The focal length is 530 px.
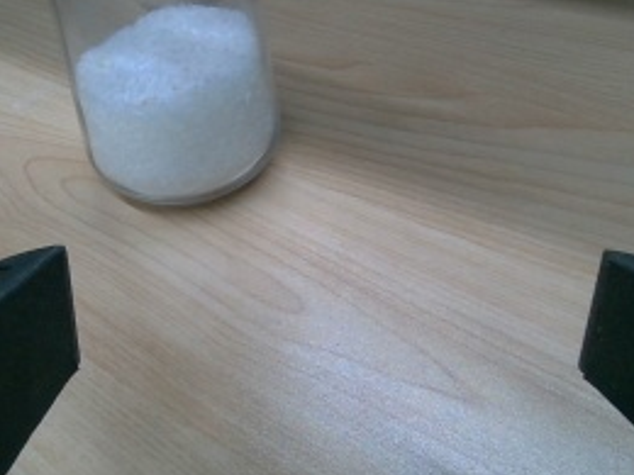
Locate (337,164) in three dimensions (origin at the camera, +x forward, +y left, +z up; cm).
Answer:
(15.7, -0.6, 2.2)

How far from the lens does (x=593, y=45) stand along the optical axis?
0.681 feet

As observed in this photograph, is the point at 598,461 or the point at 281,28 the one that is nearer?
the point at 598,461

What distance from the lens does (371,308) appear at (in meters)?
0.12

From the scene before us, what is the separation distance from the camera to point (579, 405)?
0.11 meters

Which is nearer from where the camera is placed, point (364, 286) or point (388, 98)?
point (364, 286)

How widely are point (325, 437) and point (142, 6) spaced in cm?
9.8

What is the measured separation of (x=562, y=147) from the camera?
0.16 metres

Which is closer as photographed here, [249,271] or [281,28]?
[249,271]

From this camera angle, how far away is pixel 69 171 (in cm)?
15.3

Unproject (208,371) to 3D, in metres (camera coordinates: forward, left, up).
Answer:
(0.110, 0.023, -0.028)

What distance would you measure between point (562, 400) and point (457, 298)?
0.096 ft

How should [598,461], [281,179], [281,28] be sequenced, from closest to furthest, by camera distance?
[598,461] → [281,179] → [281,28]

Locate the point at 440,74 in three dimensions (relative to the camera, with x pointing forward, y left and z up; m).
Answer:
(0.193, -0.044, 0.059)

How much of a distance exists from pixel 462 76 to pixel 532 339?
10.8cm

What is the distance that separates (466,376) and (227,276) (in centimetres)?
5.7

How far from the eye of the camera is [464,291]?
0.12 meters

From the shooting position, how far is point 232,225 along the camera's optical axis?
13.9 centimetres

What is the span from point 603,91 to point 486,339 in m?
0.12

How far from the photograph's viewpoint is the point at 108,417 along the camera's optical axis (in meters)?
0.10

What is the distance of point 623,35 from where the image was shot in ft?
0.70

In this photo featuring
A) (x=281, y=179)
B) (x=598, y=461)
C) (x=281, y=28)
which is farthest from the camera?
(x=281, y=28)

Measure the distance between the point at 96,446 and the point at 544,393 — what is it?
0.09 meters
